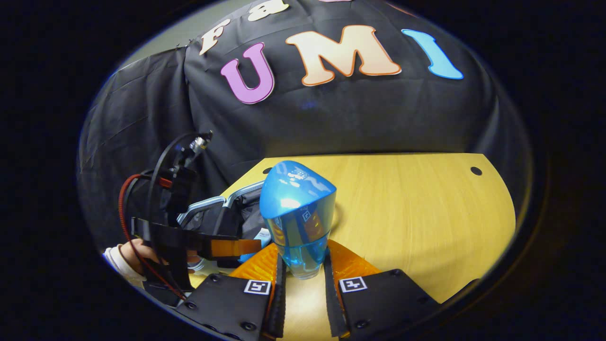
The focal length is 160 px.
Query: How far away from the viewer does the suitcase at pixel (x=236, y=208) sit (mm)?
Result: 427
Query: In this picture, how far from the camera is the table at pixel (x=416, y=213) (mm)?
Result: 284
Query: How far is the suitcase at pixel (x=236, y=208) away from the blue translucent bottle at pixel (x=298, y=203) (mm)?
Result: 427
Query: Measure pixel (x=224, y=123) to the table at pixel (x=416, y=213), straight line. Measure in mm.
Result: 1002
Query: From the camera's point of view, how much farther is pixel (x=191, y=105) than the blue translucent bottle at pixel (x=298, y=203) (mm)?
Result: 740
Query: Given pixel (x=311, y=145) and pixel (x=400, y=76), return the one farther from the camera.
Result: pixel (x=311, y=145)
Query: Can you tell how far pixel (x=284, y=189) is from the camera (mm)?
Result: 69
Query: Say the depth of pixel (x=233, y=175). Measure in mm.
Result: 1046
